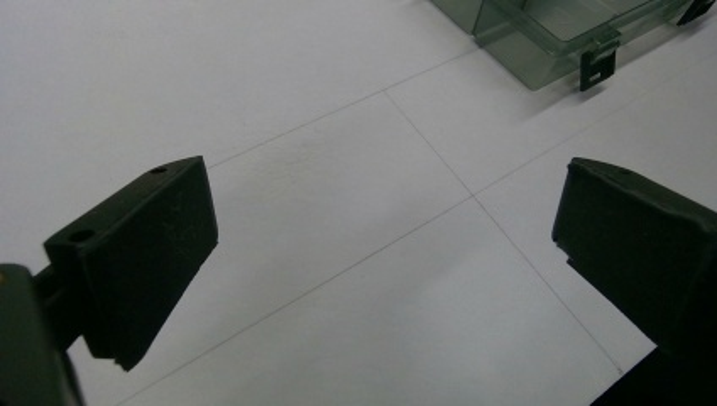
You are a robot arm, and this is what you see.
Depth-wise, which is further back, the surface at column 303, row 376 or the box located at column 541, row 34? -> The box located at column 541, row 34, I'd say.
Find the distance between the box located at column 541, row 34 and the surface at column 303, row 376. A rough figure will do. -> Just about 0.22 m.
How much farther off is the surface at column 70, row 49 than the surface at column 271, row 249? A rough figure will do. -> Just about 0.06 m.
The surface at column 601, row 93 is how far from the camera? A rough figure will do. -> Around 0.24 m.
Estimate, in the real 3D scene, the distance from the surface at column 271, row 249 to the surface at column 388, row 222. A rough figure will do. -> I get 0.06 m.
Is the surface at column 388, row 222 further away from the camera than the surface at column 254, row 330? -> yes
Give me the depth of the surface at column 416, row 283. A rough figure will do. -> It's about 0.18 m away.
